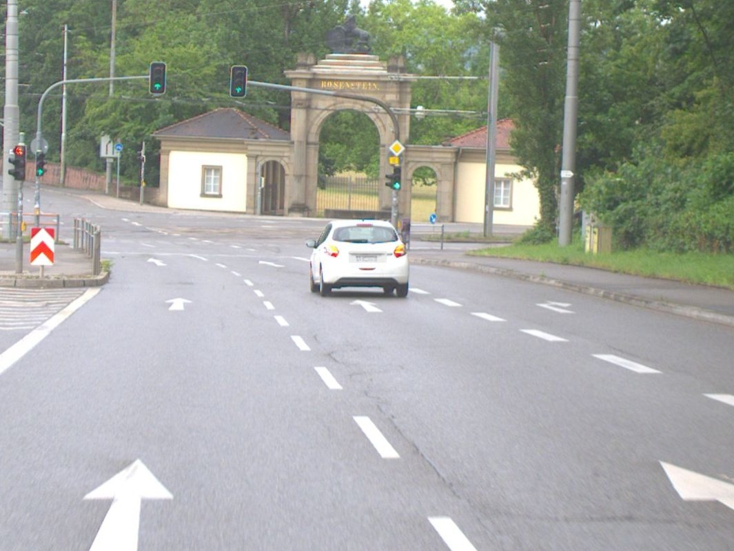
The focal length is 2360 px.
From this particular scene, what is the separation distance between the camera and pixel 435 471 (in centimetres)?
1386

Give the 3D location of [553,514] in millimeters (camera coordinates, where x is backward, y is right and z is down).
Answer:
(-11772, 925, 1178)

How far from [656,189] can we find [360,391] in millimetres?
50022

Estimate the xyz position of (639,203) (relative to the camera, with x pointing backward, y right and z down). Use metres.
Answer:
(-68.23, 7.80, -2.05)

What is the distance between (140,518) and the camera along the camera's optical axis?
11.4 metres

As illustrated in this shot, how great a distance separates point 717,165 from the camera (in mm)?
62398

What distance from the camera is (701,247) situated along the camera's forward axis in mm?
52418

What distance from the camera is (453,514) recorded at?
11.7 m

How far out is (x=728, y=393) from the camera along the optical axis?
63.4ft

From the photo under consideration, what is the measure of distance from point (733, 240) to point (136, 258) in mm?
13768

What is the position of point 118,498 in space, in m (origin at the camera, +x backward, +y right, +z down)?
(-12.16, -1.28, 1.15)

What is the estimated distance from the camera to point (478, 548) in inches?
417

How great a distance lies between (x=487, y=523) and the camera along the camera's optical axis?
11.4 meters

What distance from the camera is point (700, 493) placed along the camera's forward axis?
12.8 metres
